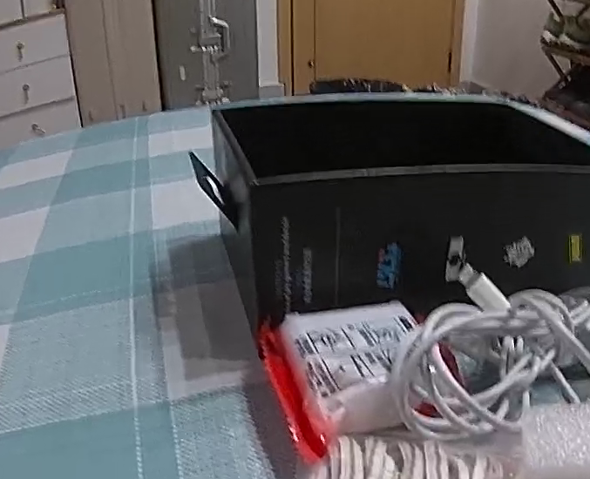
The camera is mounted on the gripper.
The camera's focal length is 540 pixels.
Q: Need to know how much deeper the spot at x=227, y=318 is than the spot at x=395, y=179. Tell me briefly.
A: 0.053 m more distance.
Q: need distance the spot at x=430, y=408 to the spot at x=318, y=208
Tell me briefly.
A: Somewhere around 0.075 m.
Q: If you measured from the camera, would the spot at x=430, y=408 or the spot at x=470, y=51 be closer? Tell me briefly.
A: The spot at x=430, y=408.
Q: Tell me: the spot at x=318, y=208 or the spot at x=143, y=199, which is nearer the camera? Answer in a sentence.
A: That would be the spot at x=318, y=208.
Q: Along the viewing direction, how far away is the spot at x=323, y=313? Tell me briefly.
A: 0.194 m from the camera.
